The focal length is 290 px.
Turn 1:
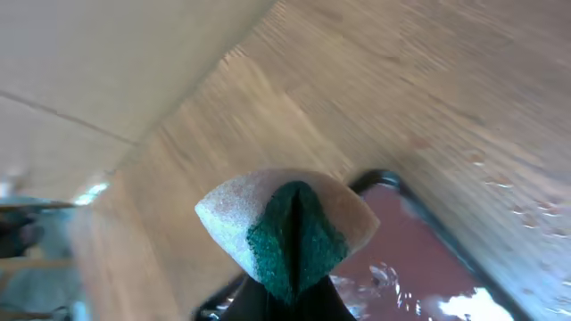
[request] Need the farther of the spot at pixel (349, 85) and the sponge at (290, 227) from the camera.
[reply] the spot at pixel (349, 85)
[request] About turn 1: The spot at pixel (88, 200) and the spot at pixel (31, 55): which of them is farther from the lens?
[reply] the spot at pixel (88, 200)
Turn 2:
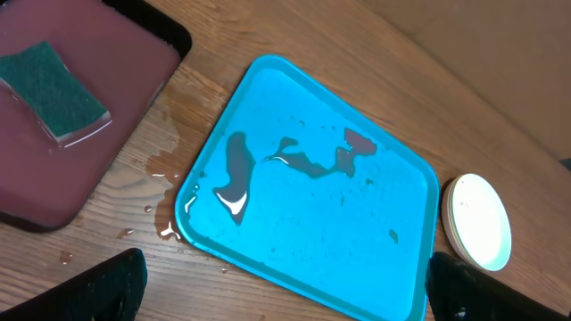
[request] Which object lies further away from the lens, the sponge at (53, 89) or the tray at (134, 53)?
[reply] the tray
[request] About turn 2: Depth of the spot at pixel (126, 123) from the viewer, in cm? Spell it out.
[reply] thirty-three centimetres
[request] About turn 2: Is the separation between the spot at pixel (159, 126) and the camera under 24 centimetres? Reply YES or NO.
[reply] NO
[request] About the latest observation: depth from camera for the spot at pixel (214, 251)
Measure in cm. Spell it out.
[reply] thirty-three centimetres
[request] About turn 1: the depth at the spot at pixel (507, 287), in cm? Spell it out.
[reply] twenty-four centimetres
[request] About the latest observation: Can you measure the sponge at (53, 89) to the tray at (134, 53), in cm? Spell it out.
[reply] ten centimetres
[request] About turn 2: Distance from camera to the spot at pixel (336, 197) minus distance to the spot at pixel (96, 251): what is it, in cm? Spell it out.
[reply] fifteen centimetres
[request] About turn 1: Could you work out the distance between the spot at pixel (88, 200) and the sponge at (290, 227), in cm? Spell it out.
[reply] fifty-five centimetres
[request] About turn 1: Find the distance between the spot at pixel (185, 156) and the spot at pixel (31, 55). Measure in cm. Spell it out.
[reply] twenty-one centimetres
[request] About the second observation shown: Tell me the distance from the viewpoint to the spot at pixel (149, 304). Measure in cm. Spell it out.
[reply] thirty centimetres
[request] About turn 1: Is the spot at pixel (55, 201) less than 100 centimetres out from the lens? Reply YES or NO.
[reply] YES
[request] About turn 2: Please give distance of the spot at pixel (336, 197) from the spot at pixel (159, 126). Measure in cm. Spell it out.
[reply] twenty-seven centimetres
